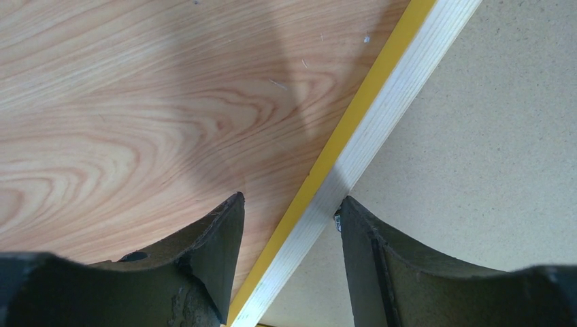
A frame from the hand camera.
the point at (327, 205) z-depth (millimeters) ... 140
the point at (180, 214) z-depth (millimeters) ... 163
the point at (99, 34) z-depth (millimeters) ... 115
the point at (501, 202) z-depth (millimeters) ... 170
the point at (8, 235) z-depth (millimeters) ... 164
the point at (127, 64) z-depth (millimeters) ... 121
